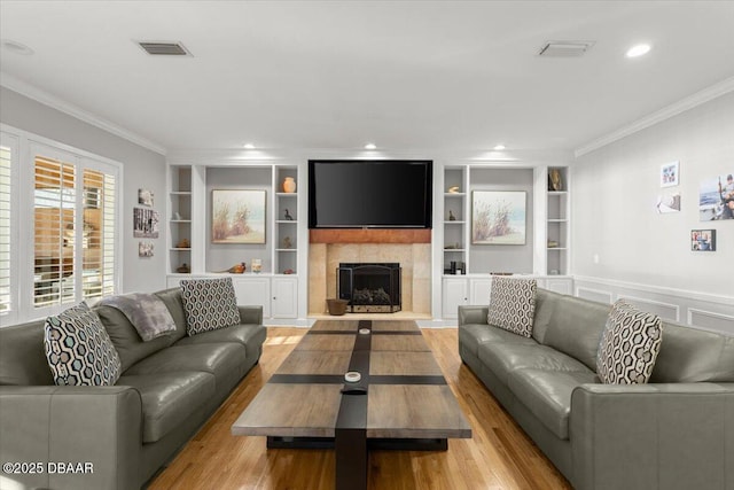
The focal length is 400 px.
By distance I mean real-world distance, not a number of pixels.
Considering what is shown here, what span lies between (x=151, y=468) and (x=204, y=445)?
0.46 meters

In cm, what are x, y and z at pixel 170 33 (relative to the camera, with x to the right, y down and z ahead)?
(-130, -140, 266)

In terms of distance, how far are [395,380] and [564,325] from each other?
1.65 meters

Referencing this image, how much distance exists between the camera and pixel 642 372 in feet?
6.88

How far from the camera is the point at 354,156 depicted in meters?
5.93

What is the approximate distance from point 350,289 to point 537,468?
4.30m

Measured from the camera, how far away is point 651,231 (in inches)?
169

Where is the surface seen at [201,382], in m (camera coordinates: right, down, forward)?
(-1.04, 0.86, 2.52)

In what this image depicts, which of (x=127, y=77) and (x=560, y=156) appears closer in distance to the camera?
(x=127, y=77)

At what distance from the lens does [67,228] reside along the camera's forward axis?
4.05 m

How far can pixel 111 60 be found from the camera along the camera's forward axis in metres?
3.05

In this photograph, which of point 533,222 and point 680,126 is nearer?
point 680,126

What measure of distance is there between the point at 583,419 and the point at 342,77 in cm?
290

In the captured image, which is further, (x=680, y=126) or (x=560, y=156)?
(x=560, y=156)

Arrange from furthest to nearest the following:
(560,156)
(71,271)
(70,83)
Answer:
1. (560,156)
2. (71,271)
3. (70,83)

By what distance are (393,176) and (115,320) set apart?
4.15 meters

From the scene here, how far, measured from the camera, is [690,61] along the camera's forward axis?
3033 millimetres

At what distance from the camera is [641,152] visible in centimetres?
449

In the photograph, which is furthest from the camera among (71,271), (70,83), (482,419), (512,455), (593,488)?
(71,271)

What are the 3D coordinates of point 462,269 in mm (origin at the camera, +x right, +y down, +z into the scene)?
(1448, 364, 6074)

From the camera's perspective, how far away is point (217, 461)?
2344 millimetres

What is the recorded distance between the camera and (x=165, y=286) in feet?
19.8

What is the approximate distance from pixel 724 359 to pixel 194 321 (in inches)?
147
